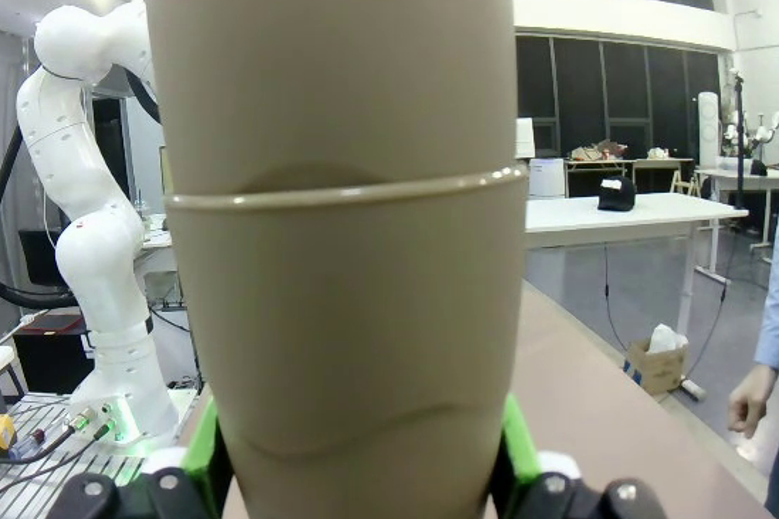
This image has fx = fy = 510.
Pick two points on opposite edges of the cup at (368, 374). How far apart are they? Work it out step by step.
True span ≈ 6.6 cm
Edge pixels: (211, 387), (511, 363)
Span in pixels = sqrt((511 - 211)^2 + (387 - 363)^2) = 301 px
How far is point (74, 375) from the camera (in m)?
2.04
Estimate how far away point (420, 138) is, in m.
0.08
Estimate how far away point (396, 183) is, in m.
0.08
